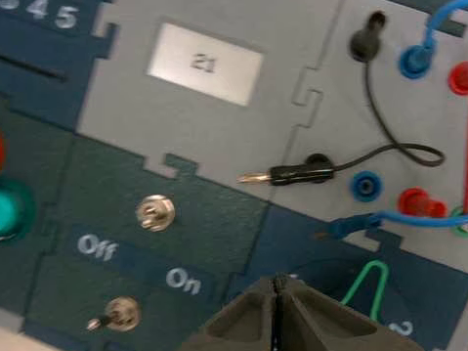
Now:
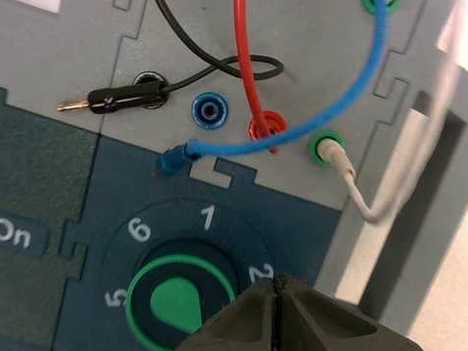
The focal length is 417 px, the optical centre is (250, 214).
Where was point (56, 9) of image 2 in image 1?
[246, 103]
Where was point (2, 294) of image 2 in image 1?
[168, 335]
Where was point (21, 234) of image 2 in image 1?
[192, 282]
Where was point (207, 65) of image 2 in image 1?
[370, 151]
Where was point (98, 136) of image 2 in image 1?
[268, 204]
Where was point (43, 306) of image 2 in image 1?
hidden
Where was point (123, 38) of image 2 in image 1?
[298, 127]
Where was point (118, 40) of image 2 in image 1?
[293, 129]
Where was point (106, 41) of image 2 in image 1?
[284, 129]
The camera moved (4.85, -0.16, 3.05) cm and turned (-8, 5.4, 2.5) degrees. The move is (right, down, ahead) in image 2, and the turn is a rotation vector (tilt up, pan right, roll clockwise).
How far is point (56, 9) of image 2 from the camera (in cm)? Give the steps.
Match in image 1: (246, 103)
Lens distortion: small
Corrected for the turn = (246, 103) rotated by (8, -5.4, -2.5) degrees = (199, 38)
Shift in x = 199 - 56 = 143 px
Pixels from centre = 199 - 250 = -51 px
Depth = (focal length * move right - pixels from centre * move ahead) / shift = (417 * 4.85 - (-51) * 3.05) / 143 = (2022.45 - (-155.55)) / 143 = 2178 / 143 = 15.2 cm
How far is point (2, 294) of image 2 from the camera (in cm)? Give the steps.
Match in image 1: (168, 335)
Lens distortion: small
Corrected for the turn = (168, 335) rotated by (8, -5.4, -2.5) degrees = (134, 280)
Shift in x = 134 - 2 = 132 px
Pixels from centre = 134 - 250 = -116 px
Depth = (focal length * move right - pixels from centre * move ahead) / shift = (417 * 4.85 - (-116) * 3.05) / 132 = (2022.45 - (-353.8)) / 132 = 2376.25 / 132 = 18.0 cm
